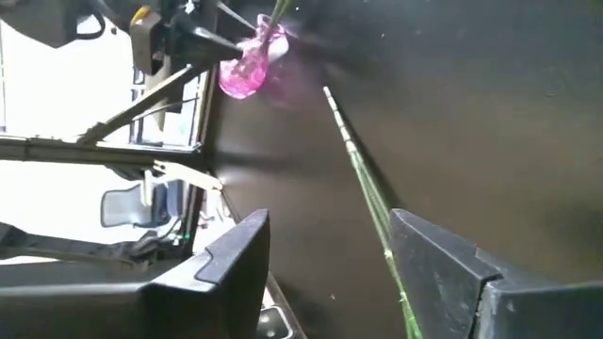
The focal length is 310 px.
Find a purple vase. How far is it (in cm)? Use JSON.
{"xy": [243, 72], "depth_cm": 39.9}
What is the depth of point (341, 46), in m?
0.291
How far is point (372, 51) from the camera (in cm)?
25.5
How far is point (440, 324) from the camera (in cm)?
7.4
